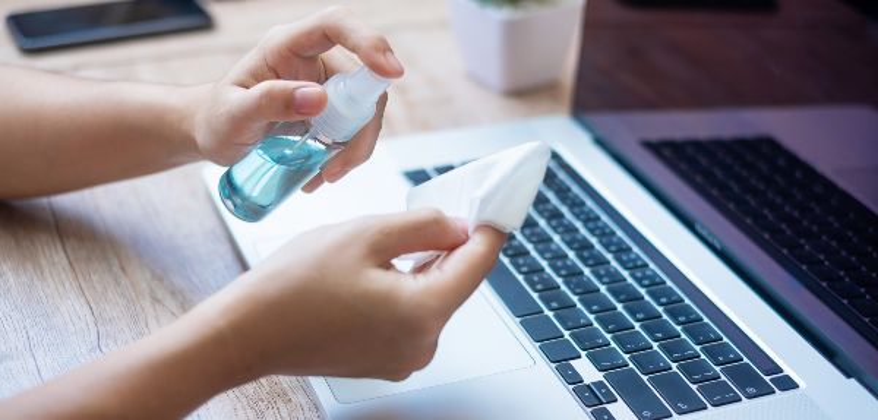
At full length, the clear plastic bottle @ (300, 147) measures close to 0.110 m.
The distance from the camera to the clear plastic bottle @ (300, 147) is 0.839 m.
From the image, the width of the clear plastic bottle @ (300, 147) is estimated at 0.034 m.
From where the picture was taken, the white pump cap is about 0.793 m away.
